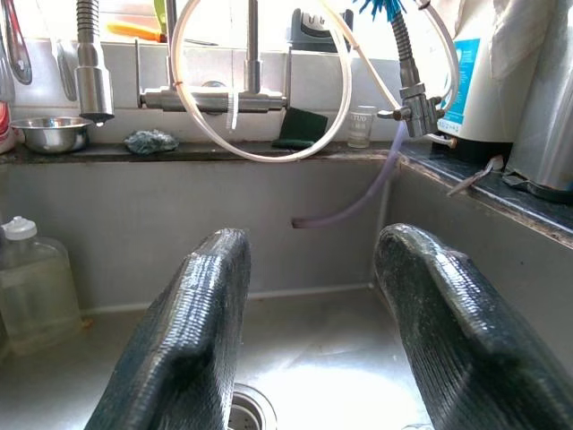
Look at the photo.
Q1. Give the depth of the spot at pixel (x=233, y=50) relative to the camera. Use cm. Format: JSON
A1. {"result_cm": 48.1}

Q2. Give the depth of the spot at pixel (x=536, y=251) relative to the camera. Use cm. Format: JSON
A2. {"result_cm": 30.1}

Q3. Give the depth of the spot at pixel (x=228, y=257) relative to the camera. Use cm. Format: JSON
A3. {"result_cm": 7.5}

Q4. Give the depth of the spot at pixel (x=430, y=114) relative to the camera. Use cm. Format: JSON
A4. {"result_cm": 37.8}

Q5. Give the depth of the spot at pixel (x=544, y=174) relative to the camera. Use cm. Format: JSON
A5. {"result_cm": 34.8}

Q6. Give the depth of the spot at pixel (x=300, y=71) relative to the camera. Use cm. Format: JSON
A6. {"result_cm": 49.9}

